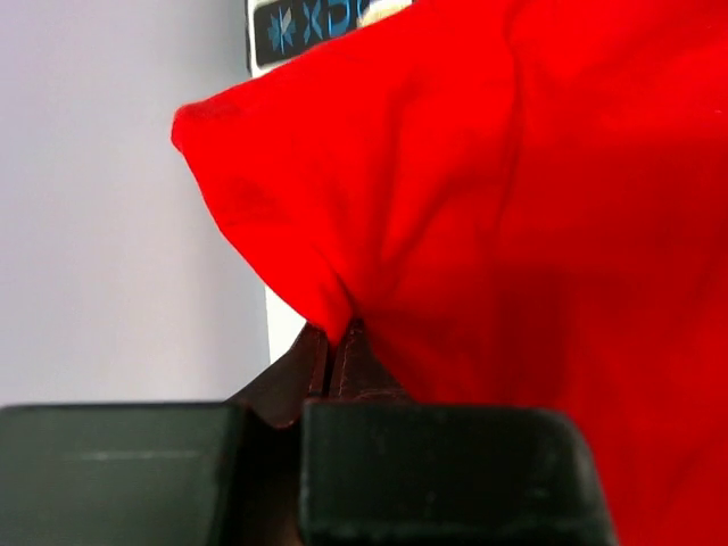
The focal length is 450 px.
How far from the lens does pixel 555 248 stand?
15.4cm

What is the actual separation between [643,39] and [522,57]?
0.121ft

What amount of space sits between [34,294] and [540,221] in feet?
0.729

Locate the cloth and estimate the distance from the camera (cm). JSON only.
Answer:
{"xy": [353, 256], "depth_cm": 13.7}

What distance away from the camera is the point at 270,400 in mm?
79

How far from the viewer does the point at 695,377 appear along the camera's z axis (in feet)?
0.490

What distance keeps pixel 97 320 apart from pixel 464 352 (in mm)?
189

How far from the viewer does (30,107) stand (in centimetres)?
19.8

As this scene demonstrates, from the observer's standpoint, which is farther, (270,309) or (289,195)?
(270,309)

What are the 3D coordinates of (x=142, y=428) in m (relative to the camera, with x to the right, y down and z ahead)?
(-0.016, 0.011, 0.033)

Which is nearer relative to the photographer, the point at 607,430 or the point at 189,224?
the point at 607,430

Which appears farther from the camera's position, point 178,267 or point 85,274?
point 178,267

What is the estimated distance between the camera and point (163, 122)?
0.249 m

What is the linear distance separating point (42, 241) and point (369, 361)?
186 mm

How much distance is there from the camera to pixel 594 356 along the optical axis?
0.516 ft

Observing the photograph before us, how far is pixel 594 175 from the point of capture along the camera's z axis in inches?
5.92

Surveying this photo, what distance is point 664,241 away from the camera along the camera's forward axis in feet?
0.491

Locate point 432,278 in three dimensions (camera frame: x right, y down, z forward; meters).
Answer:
(0.025, 0.000, 0.147)
